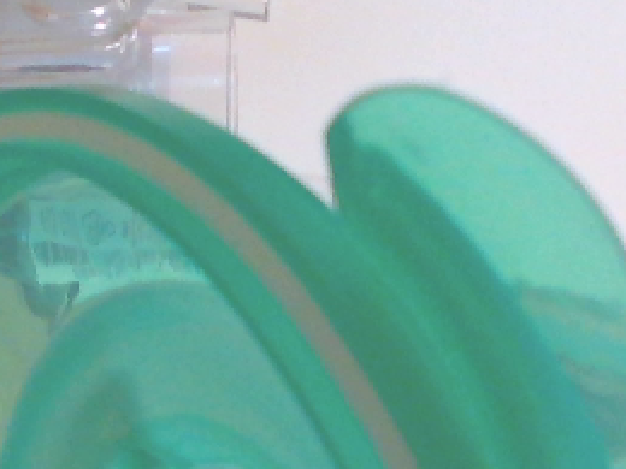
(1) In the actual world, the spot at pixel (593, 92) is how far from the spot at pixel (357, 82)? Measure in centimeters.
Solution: 14.6 cm.
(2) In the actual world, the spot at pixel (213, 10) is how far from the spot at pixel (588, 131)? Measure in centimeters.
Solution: 37.0 cm.
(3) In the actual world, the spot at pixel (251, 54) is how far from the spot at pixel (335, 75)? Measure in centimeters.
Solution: 5.5 cm.
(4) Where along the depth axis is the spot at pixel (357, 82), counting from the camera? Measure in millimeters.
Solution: 897 mm.
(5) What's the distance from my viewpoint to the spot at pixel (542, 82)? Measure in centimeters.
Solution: 90.0 cm.
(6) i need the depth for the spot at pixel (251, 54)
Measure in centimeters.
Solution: 86.9 cm.
